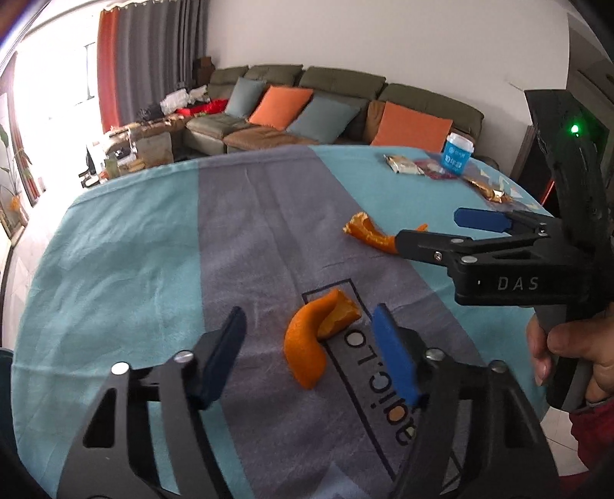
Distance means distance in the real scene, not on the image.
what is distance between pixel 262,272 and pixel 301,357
roughly 74 millimeters

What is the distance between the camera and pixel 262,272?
roughly 169 millimeters

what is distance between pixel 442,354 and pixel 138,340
roughly 162 millimeters

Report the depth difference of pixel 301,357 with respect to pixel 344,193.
roughly -156 millimeters

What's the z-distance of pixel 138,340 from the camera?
roughly 111 millimeters

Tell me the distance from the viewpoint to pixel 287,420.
roughly 96 millimeters

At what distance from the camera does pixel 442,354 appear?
roughly 70 millimeters

